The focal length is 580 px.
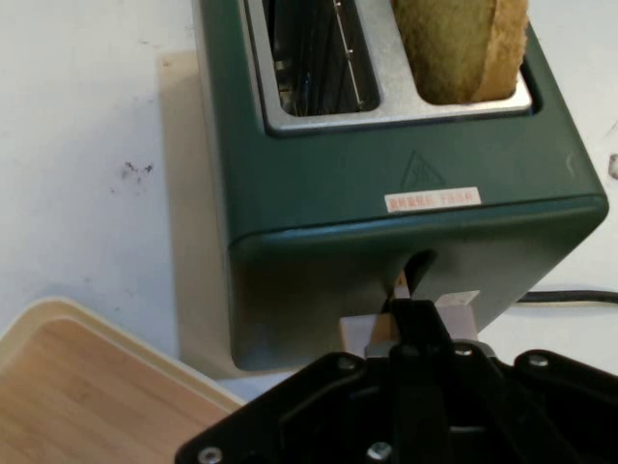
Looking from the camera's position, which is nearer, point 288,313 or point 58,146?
point 288,313

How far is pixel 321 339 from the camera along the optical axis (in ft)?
0.856

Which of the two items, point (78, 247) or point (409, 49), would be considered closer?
point (409, 49)

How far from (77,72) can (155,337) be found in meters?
0.206

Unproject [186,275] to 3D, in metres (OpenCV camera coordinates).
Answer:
(-0.073, 0.027, 0.349)

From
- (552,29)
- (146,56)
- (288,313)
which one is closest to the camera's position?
(288,313)

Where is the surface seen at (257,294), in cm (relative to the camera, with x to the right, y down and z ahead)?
(-1.8, 2.2, 20.0)

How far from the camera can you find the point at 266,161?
187mm

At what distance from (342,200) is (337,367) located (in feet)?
0.206

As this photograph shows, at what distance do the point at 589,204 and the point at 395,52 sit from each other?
8.4cm

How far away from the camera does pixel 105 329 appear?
0.314 metres

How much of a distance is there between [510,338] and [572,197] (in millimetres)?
178

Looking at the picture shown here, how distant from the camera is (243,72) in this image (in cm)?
20.4

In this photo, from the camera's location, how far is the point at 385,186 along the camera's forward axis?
18.6 centimetres

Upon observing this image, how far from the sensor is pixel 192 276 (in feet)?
1.145

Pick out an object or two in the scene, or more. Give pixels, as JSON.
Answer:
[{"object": "pale lever", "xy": [454, 320]}]

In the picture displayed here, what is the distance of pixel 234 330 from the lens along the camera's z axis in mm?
242

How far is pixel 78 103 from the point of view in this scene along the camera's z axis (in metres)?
0.401
